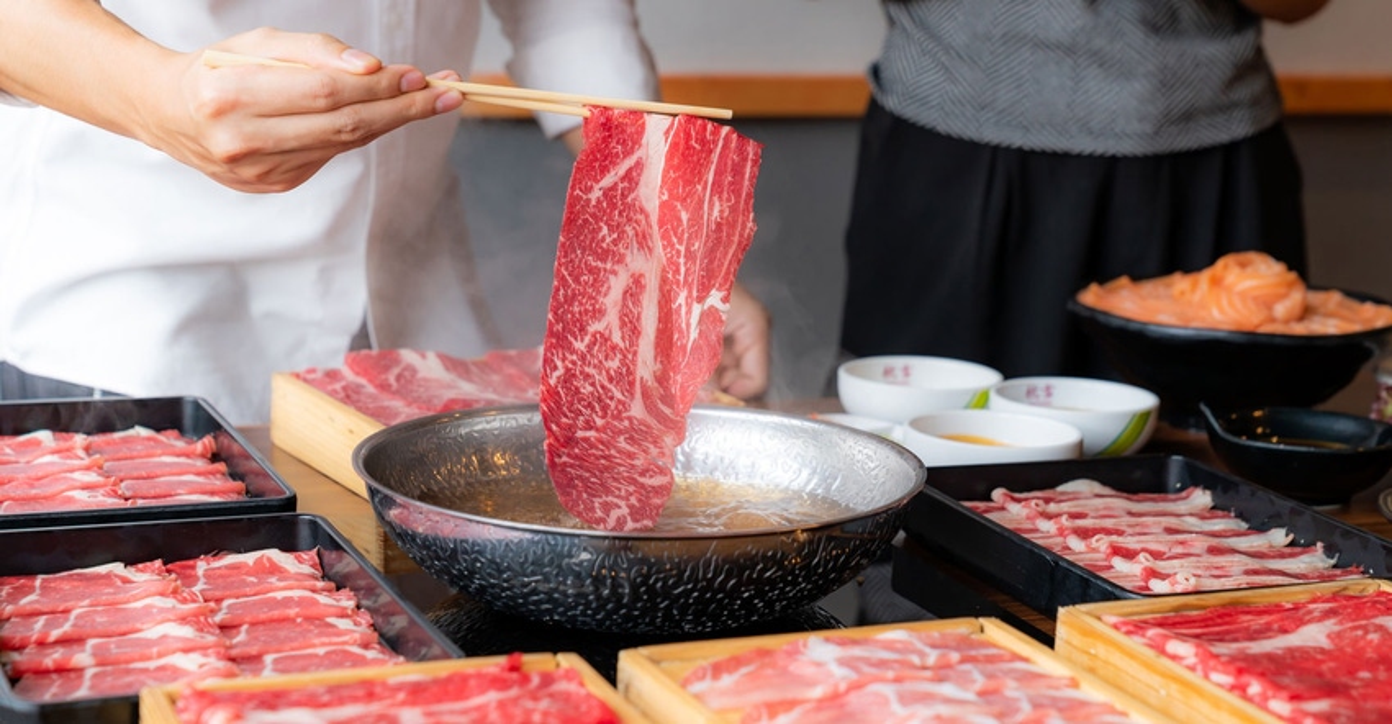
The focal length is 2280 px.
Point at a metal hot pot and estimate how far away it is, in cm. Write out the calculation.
Position in the image: (657, 572)
Endpoints: (377, 513), (898, 523)
Apparent size = √((898 − 377)² + (523 − 513)²) = 521 px
Physical size ≈ 24.2 cm
Depth = focal length × physical size / apparent size = 2280 × 24.2 / 521 = 105.9 cm
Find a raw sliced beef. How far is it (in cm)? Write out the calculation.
Position in the image: (639, 305)
Endpoints: (596, 524), (675, 118)
Apparent size = √((675 − 596)² + (524 − 118)²) = 414 px
Physical size ≈ 21.0 cm
Depth = focal length × physical size / apparent size = 2280 × 21.0 / 414 = 115.7 cm
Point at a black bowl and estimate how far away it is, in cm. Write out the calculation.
Position in the image: (1229, 364)
Endpoints: (1107, 357), (1376, 354)
Apparent size = √((1376 − 1107)² + (357 − 354)²) = 269 px
Physical size ≈ 17.5 cm
Depth = focal length × physical size / apparent size = 2280 × 17.5 / 269 = 148.3 cm
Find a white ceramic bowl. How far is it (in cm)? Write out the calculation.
Position in the image: (989, 438)
Endpoints: (903, 436), (1081, 439)
Apparent size = √((1081 − 903)² + (439 − 436)²) = 178 px
Physical size ≈ 10.8 cm
Depth = focal length × physical size / apparent size = 2280 × 10.8 / 178 = 138.3 cm
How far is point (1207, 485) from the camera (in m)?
1.307
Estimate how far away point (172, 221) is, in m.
1.520
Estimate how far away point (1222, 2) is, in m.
1.977
